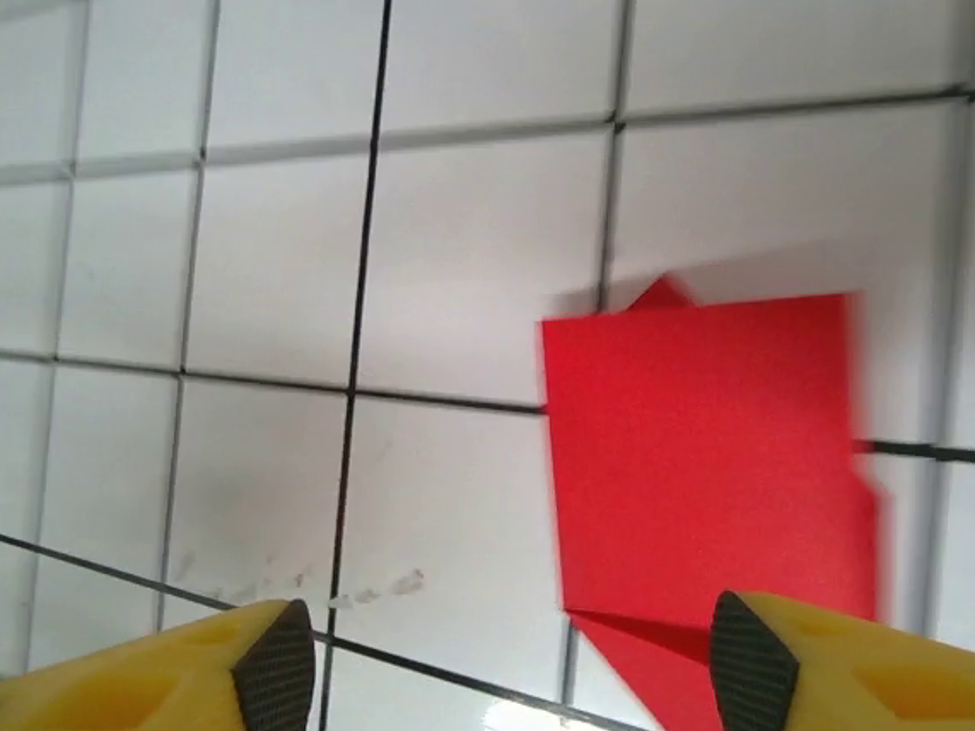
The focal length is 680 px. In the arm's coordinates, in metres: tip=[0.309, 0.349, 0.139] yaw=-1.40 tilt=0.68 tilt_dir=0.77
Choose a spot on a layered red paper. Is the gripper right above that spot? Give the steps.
Layered red paper: at (706, 479)
Going straight down, the gripper lands at: (678, 522)
Offset right in the image ≈ 0.008 m
Offset up in the image ≈ 0.014 m
Image right, in the arm's axes = (cos(yaw), sin(yaw)) = (cos(-1.40), sin(-1.40)) = (0.170, -0.985)
Image up, in the arm's axes = (-sin(yaw), cos(yaw)) = (0.985, 0.170)
Move = offset right × image right + offset up × image up = 0.008 × (0.170, -0.985) + 0.014 × (0.985, 0.170) = (0.015, -0.005) m
Goal = tip + move = (0.309, 0.349) + (0.015, -0.005) = (0.324, 0.344) m
Length of the move = √(0.015² + (-0.005)²) = 0.016 m
Lined up (within 0.02 m)? 0.016 < 0.02, so yes
